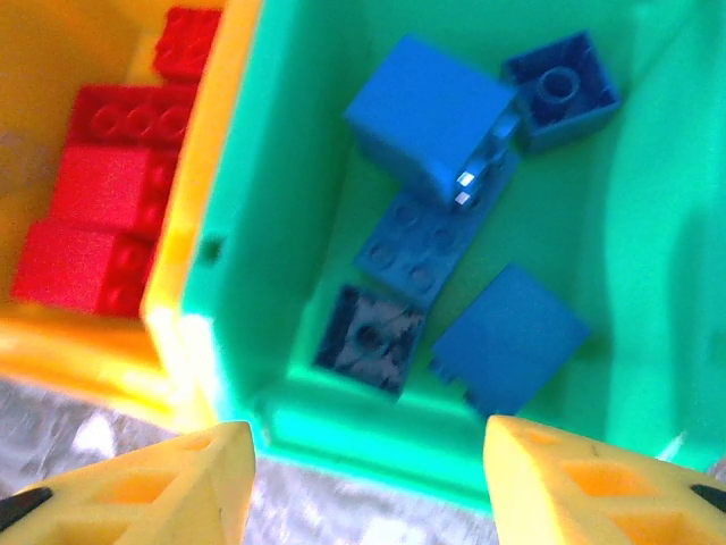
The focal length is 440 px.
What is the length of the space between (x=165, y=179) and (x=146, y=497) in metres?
0.13

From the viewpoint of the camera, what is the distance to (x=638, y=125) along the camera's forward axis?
0.436ft

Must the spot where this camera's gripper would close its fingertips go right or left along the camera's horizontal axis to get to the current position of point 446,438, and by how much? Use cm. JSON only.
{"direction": "right", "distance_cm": 2.2}

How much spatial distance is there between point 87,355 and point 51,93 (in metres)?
0.11

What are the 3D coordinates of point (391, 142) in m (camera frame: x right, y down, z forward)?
(0.008, -0.038, 0.127)

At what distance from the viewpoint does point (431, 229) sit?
15.7 cm

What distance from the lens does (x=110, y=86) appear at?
0.619ft

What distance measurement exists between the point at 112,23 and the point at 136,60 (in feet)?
0.06

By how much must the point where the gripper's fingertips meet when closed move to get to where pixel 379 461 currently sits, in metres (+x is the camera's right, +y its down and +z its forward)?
(0.003, 0.021, 0.039)

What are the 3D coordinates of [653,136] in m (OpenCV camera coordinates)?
(0.079, -0.037, 0.120)

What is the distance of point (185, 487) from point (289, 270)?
0.09 meters

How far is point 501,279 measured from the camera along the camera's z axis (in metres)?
0.14

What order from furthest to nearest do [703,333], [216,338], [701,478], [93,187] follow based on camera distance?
[93,187]
[216,338]
[703,333]
[701,478]

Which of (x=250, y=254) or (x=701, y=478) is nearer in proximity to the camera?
(x=701, y=478)

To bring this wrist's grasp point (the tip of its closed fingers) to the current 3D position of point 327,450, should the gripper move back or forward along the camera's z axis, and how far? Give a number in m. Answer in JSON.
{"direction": "forward", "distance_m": 0.042}

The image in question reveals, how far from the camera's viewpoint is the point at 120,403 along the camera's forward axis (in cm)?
15.4

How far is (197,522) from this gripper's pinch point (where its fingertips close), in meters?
0.04

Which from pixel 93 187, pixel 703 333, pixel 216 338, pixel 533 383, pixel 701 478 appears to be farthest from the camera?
pixel 93 187

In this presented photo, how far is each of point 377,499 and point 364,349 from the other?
0.06 metres

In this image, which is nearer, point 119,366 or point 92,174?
point 119,366

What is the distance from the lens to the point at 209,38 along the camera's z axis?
0.19 metres

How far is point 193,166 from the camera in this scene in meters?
0.11

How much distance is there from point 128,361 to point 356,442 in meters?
0.08

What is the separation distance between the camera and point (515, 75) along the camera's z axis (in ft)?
0.54

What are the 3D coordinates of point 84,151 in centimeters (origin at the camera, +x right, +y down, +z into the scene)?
(-11.1, -4.8, 17.4)

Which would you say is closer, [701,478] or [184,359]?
[701,478]

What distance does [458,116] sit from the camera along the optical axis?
0.12m
